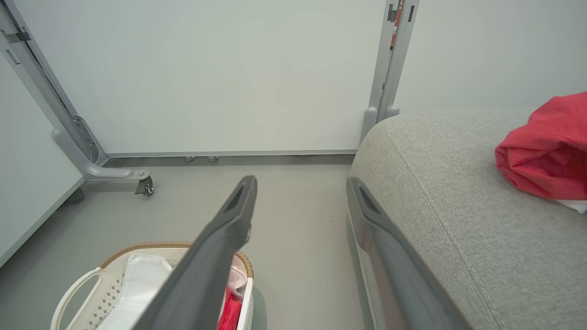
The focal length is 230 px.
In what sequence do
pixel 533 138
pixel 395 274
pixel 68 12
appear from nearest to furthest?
1. pixel 395 274
2. pixel 533 138
3. pixel 68 12

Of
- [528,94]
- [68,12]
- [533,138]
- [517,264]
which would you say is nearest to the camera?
[517,264]

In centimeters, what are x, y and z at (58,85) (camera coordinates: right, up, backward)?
(-71.9, 24.2, -65.6)

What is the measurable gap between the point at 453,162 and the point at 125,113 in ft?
2.90

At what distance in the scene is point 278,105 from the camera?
0.70m

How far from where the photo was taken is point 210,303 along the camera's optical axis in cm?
6.2

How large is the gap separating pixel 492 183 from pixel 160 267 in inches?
22.37

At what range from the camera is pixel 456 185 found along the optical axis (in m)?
0.27

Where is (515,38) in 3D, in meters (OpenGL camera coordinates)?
(0.592, 0.333, -0.567)

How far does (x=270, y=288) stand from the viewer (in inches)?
19.97

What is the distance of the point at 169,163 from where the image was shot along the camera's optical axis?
2.941ft

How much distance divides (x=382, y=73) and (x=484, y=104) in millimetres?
348

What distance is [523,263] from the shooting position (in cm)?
18.8

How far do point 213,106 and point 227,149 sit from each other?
0.535ft

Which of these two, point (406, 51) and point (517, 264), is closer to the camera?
point (517, 264)

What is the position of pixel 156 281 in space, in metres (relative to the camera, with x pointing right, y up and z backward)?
(-0.278, -0.241, -0.452)

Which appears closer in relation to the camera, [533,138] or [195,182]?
[533,138]

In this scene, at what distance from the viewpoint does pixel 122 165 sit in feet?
2.93

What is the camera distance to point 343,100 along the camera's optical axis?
0.68m

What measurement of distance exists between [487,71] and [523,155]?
22.46 inches

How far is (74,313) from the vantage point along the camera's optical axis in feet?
1.55

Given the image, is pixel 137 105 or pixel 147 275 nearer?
pixel 147 275

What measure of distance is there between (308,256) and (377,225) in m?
0.53
